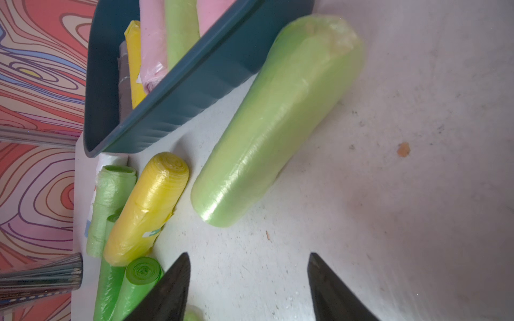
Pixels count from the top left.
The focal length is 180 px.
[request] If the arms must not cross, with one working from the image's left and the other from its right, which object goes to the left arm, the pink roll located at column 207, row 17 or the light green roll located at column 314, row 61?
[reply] the pink roll
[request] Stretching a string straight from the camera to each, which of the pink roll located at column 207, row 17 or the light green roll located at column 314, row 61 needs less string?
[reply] the light green roll
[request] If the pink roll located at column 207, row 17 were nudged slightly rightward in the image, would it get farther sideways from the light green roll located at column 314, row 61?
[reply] no
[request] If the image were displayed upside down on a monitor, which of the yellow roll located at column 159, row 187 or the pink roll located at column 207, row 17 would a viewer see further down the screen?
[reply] the pink roll
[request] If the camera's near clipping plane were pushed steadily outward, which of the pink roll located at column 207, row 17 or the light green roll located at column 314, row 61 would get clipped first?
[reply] the light green roll
